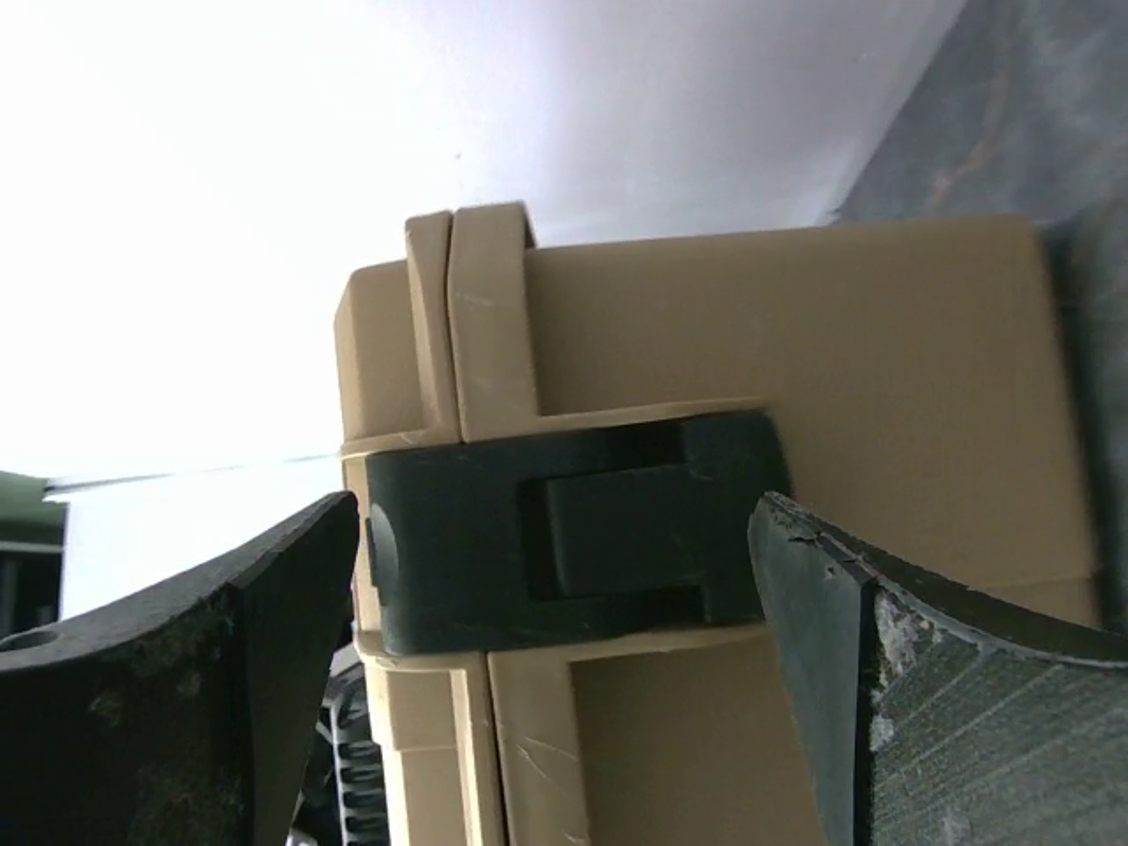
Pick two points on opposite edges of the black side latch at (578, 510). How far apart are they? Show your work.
True size ≈ 5.2 cm
Opposite edges: (569, 433), (593, 639)
Size in the image = √((593 - 569)² + (639 - 433)²) = 207 px
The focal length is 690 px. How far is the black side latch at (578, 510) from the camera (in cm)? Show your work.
Distance from the camera = focal length · true size / size in the image = 690 · 5.2 / 207 = 17.3 cm
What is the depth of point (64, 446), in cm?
87.2
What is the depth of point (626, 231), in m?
0.45
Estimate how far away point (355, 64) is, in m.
0.29
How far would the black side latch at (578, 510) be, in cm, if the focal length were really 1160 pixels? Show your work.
Distance from the camera = focal length · true size / size in the image = 1160 · 5.2 / 207 = 29.1 cm
